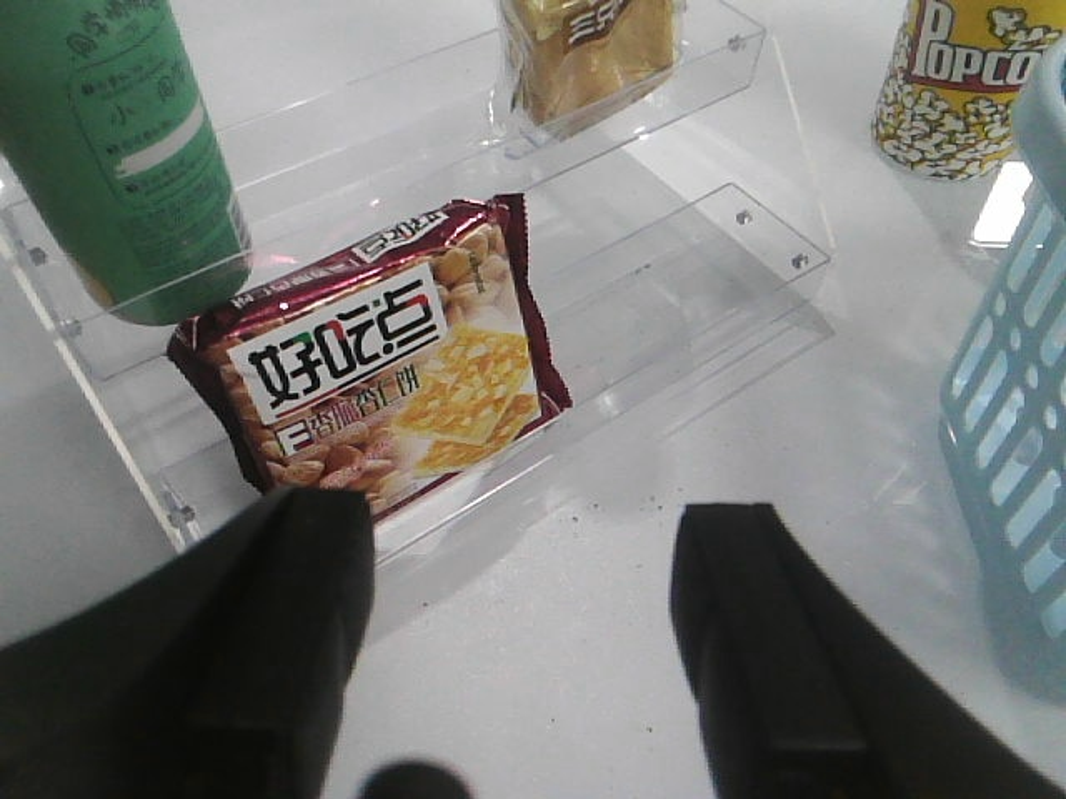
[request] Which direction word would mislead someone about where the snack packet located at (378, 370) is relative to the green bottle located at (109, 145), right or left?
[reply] left
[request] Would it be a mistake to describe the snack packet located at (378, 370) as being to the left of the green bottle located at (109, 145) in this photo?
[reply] yes
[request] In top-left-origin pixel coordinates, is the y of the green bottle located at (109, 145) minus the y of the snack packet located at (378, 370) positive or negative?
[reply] negative
